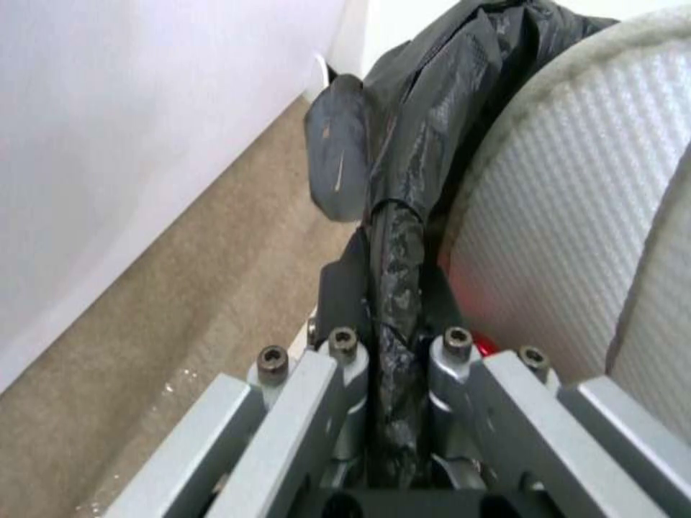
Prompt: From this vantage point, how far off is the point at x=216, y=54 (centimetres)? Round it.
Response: 53 cm

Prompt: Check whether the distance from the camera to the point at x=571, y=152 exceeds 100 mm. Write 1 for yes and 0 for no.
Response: 1

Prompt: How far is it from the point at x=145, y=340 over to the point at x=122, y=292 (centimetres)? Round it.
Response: 7 cm

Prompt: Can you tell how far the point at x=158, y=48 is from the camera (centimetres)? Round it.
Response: 41 cm

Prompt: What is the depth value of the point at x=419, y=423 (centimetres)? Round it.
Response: 10 cm

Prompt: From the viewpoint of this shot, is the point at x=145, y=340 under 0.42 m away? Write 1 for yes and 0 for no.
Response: 0

